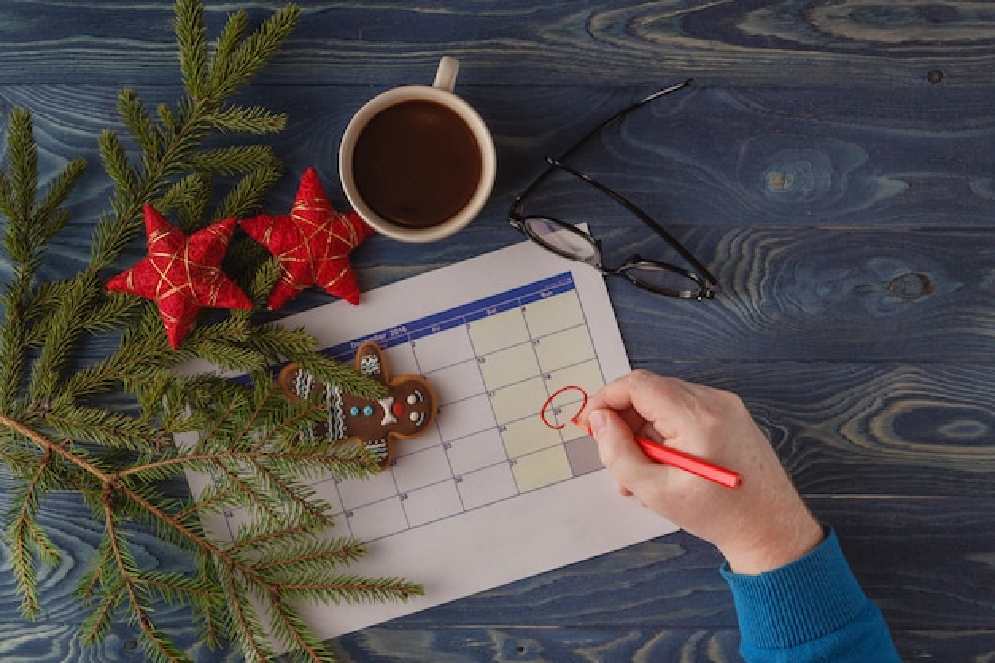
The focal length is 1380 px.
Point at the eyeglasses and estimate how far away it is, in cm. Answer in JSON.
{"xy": [592, 245], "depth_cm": 90.2}
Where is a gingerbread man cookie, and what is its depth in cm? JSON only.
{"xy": [366, 412], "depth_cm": 91.3}
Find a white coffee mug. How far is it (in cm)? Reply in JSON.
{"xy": [418, 161], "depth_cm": 87.8}
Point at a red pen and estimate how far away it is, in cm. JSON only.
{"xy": [652, 447], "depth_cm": 84.0}
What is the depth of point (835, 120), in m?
0.92
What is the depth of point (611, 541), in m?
0.92
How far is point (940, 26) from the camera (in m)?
0.91
